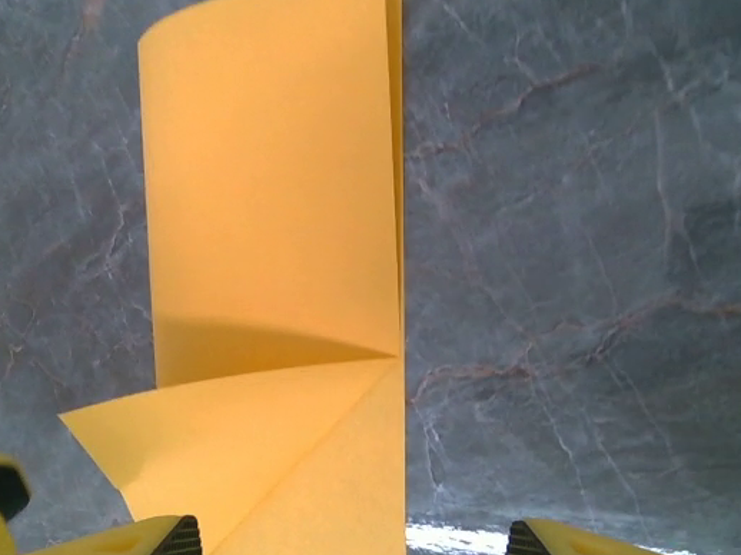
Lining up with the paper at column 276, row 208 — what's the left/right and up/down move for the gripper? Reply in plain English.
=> To center the paper at column 276, row 208 on the tool axis, the gripper moves 2.2 cm left and 3.4 cm up.
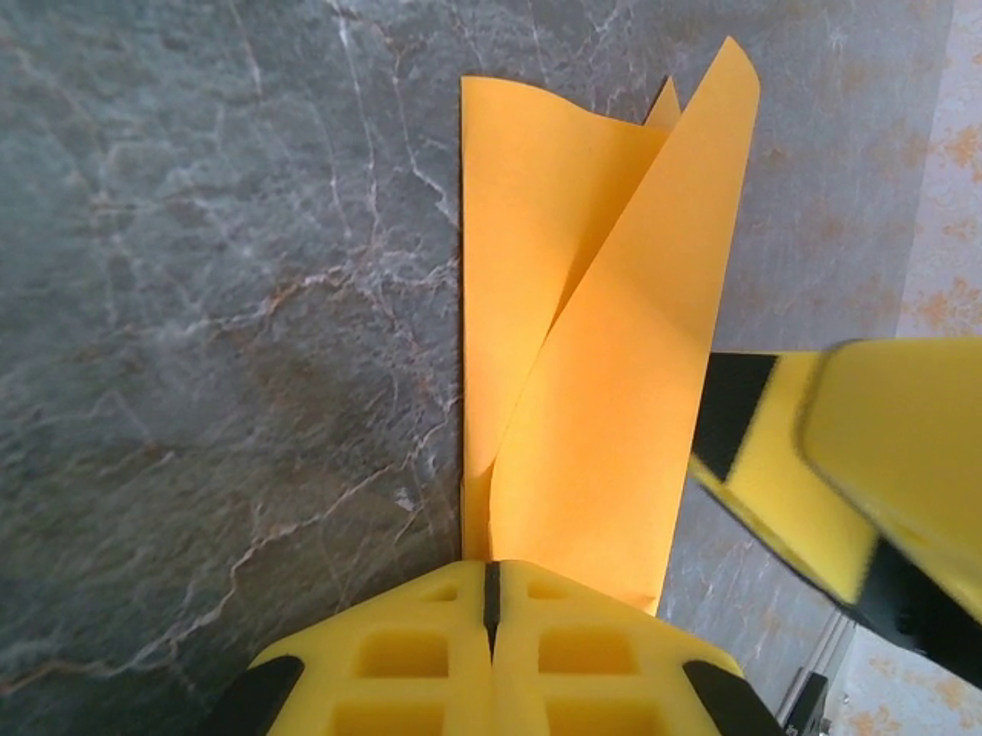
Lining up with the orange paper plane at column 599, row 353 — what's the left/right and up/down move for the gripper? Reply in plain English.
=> To center the orange paper plane at column 599, row 353 on the tool axis, the gripper moves 1.9 cm right and 2.8 cm up.
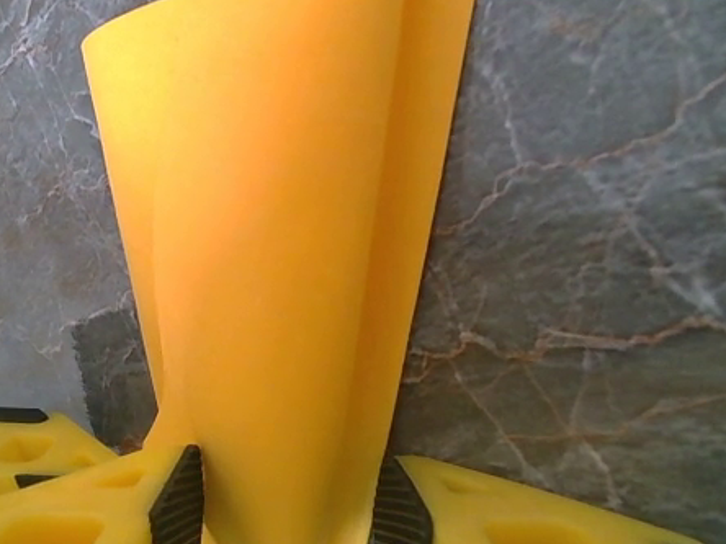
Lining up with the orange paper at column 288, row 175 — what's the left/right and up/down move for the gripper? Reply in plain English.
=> To center the orange paper at column 288, row 175 on the tool axis, the gripper moves 0.1 cm left and 4.4 cm up.
